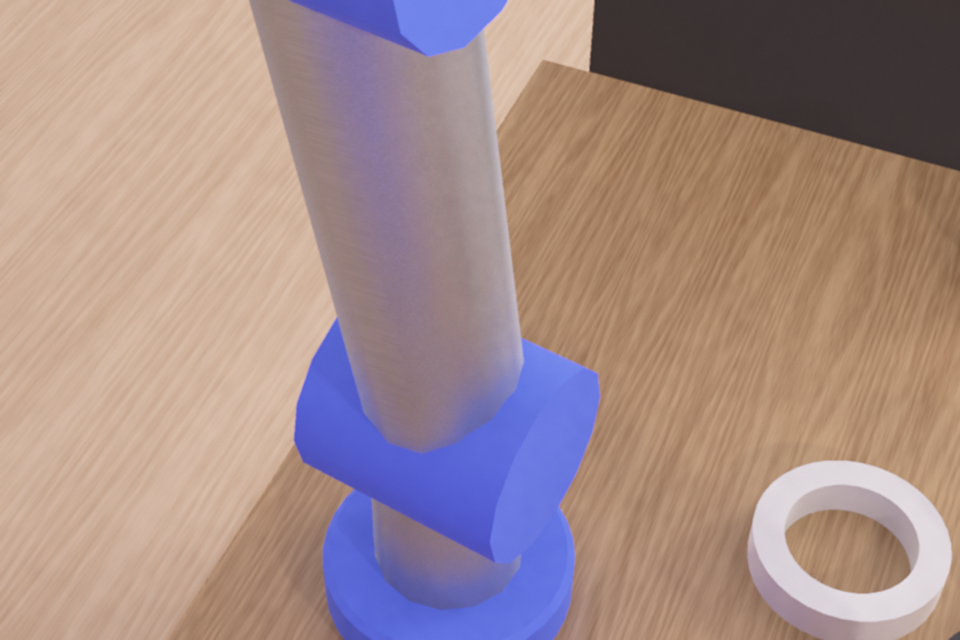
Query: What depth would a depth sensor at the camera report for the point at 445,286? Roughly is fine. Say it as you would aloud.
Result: twenty-seven inches
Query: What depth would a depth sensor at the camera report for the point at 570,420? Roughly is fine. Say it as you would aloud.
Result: thirty-two inches
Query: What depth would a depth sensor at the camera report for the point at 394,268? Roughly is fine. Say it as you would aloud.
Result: twenty-six inches
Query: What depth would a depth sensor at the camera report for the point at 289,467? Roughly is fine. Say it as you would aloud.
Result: thirty-nine inches
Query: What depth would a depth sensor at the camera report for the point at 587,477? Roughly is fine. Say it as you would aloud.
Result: thirty-nine inches
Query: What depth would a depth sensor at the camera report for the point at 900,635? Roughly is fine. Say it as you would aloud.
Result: thirty-six inches
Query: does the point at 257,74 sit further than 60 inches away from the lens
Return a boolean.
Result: true
